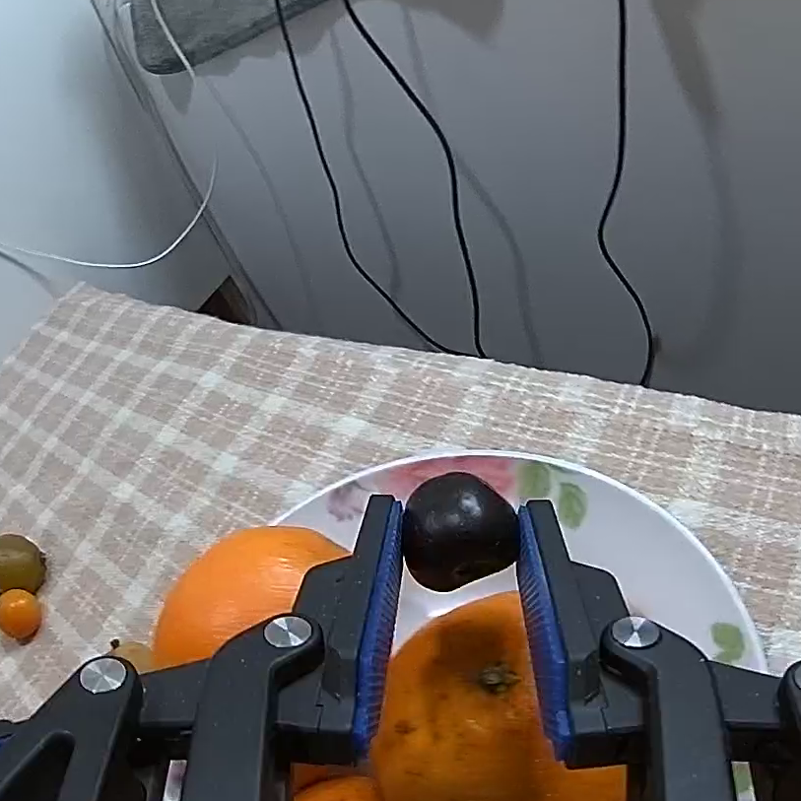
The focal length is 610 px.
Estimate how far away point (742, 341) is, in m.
0.41
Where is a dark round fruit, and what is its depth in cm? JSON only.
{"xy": [458, 545], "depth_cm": 11.1}
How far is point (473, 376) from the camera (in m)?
0.27
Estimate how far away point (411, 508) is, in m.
0.12
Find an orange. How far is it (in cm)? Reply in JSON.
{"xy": [488, 737], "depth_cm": 10.7}
